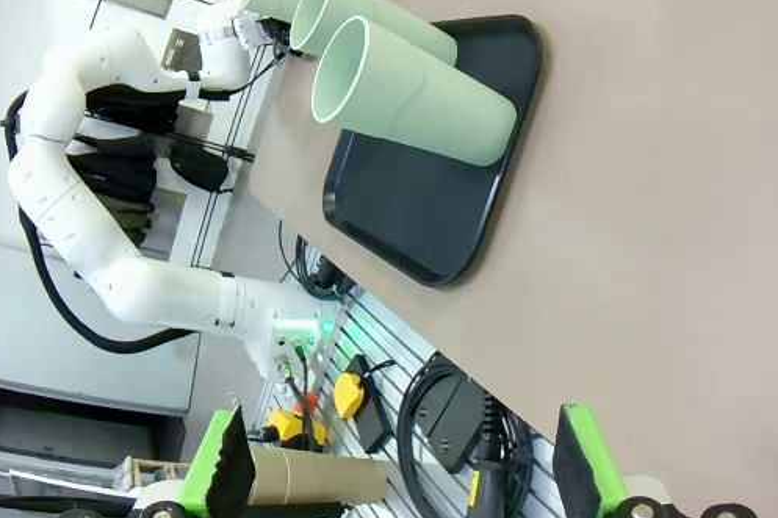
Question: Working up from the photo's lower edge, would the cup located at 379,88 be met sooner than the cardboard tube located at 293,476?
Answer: no

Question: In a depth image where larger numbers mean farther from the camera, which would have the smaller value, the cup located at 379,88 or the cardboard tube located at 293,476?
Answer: the cup

